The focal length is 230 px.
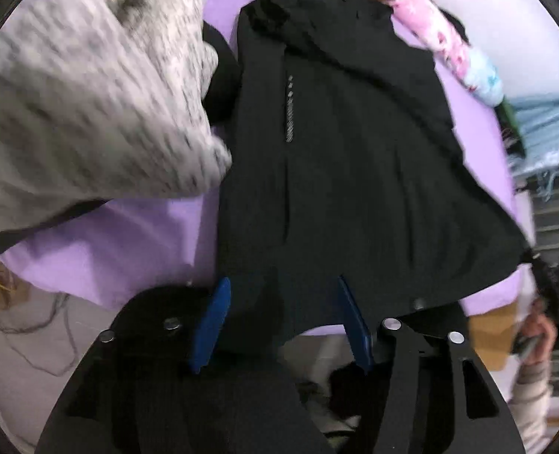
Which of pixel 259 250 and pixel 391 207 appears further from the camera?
pixel 391 207

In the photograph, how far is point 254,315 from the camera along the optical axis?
183mm

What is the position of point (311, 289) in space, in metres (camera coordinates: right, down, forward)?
(0.029, 0.059, 0.211)

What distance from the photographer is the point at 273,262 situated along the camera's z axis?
0.199m

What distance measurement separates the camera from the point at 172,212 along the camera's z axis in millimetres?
171

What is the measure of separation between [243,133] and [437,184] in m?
0.352

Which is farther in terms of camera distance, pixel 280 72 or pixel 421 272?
pixel 421 272

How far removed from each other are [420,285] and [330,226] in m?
0.187

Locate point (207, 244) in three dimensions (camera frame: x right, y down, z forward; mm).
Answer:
(-57, 14, 181)

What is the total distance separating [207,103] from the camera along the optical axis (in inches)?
6.57

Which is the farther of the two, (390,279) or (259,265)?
(390,279)

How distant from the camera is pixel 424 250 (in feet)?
0.964

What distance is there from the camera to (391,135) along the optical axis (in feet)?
0.948

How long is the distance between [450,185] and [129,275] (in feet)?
1.745

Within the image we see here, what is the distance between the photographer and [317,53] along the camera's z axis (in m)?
0.240

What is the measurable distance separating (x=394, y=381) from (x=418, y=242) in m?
0.293

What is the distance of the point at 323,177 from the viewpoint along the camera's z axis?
22.9 centimetres

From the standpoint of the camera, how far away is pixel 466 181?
0.397m

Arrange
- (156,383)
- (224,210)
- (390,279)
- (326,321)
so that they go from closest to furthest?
(156,383) < (224,210) < (326,321) < (390,279)

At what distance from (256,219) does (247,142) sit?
67 millimetres

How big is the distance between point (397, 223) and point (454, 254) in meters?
0.192

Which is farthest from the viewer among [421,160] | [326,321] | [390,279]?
[421,160]

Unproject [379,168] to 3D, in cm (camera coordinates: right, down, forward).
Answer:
(12.4, -7.4, 26.5)
